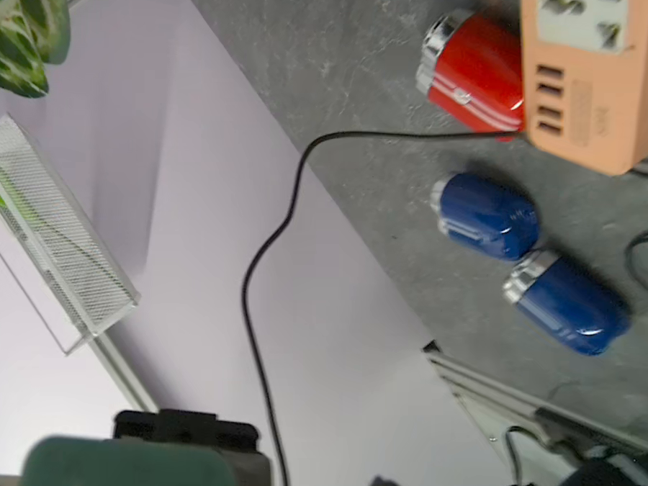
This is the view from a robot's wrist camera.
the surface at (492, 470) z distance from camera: 33.4 inches
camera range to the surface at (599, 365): 18.2 inches
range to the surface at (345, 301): 30.6 inches
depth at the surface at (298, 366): 29.9 inches
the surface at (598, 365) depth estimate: 18.3 inches
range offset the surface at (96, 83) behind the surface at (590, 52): 16.8 inches
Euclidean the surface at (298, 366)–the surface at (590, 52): 23.5 inches
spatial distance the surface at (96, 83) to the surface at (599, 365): 25.9 inches
